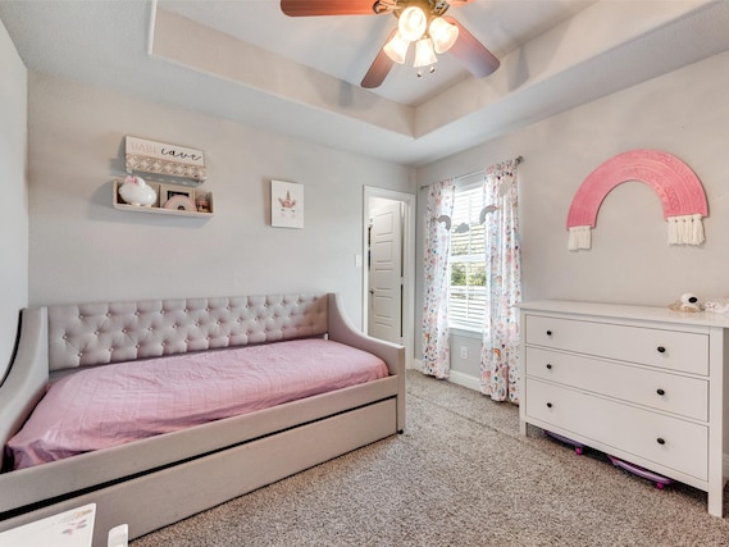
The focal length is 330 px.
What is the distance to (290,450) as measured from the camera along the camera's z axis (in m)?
1.90

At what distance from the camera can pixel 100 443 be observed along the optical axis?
145cm

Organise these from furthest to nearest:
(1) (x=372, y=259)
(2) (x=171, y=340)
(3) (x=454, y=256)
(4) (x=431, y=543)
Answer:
(1) (x=372, y=259) → (3) (x=454, y=256) → (2) (x=171, y=340) → (4) (x=431, y=543)

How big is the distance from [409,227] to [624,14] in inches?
96.9

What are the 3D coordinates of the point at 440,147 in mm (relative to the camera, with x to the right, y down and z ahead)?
(758, -1251, 3300)

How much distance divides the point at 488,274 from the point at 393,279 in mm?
1317

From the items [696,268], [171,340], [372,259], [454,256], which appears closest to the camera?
[696,268]

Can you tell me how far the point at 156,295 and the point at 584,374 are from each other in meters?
2.94

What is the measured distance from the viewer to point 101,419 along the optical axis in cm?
148

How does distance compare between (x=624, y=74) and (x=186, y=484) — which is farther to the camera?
(x=624, y=74)

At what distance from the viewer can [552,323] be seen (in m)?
2.17

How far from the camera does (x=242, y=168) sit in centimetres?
281

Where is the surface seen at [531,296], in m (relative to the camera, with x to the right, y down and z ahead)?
(1.43, 0.20, 2.83)

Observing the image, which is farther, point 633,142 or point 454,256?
point 454,256

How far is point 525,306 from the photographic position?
230 centimetres

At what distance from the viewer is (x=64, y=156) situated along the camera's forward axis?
2151 millimetres

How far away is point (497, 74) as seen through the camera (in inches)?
93.7

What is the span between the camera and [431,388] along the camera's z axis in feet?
10.8

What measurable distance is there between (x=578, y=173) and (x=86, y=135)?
11.4 ft

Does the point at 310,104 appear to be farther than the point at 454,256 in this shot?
No

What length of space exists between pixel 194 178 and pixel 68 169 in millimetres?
726

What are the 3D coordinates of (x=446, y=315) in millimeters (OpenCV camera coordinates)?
(875, 450, 3511)

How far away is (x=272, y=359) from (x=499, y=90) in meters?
2.51
